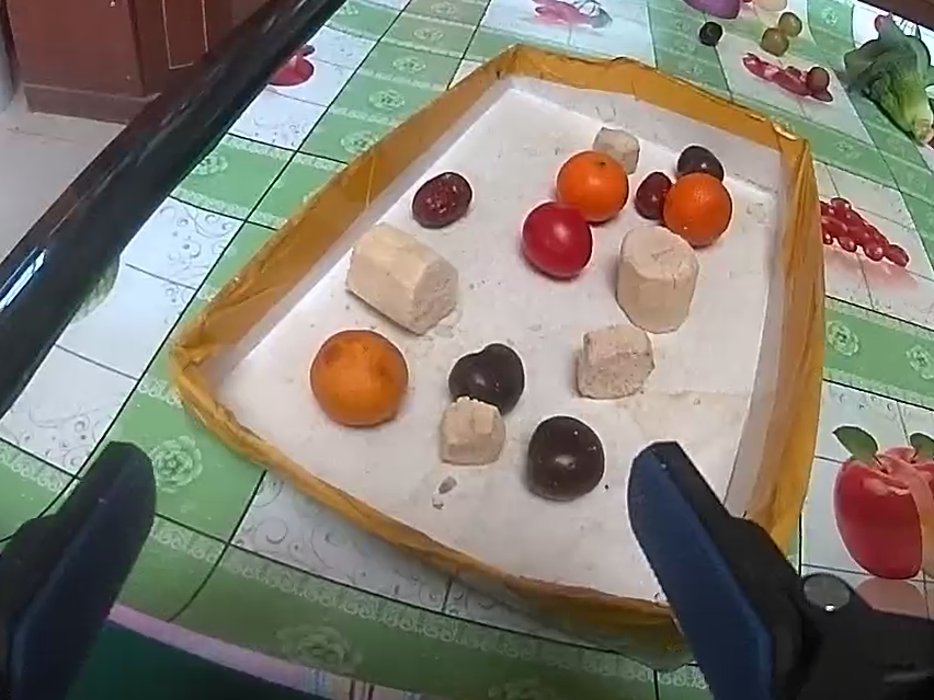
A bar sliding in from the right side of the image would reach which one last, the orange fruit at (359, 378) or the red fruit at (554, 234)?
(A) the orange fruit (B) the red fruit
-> A
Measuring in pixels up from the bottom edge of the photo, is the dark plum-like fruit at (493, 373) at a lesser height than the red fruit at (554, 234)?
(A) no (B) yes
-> B
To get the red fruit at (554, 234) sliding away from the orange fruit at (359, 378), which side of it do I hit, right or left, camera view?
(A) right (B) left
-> B
